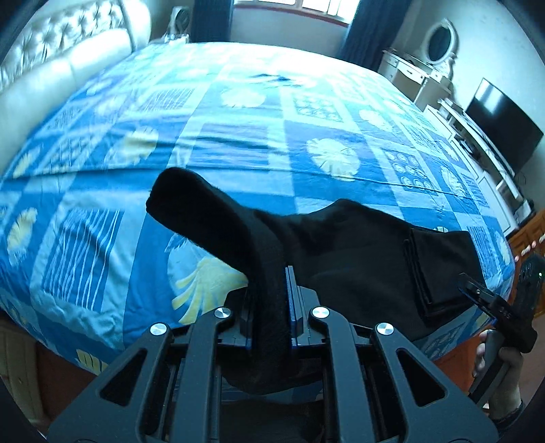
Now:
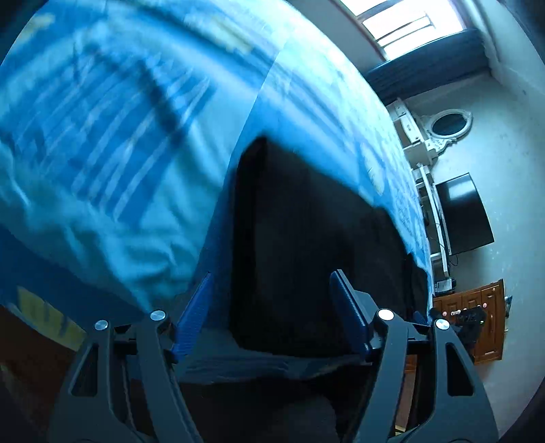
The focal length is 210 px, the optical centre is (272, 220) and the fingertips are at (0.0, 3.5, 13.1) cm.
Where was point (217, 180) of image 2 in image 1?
[126, 277]
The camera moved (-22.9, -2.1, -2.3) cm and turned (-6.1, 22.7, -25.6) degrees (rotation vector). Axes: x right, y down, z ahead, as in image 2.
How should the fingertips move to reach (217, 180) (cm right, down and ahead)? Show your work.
Match in image 1: (126, 277)
Lens distortion: too large to triangulate
Depth ≈ 15.3 cm
Right of the camera ≈ -4.2 cm
Down from the camera ≈ -3.0 cm
From the fingertips = (right, down, depth) − fingertips = (-4.2, -3.0, 15.3) − (0.0, 3.5, 13.1) = (-4.2, -6.5, 2.2) cm
Between the fingers? no
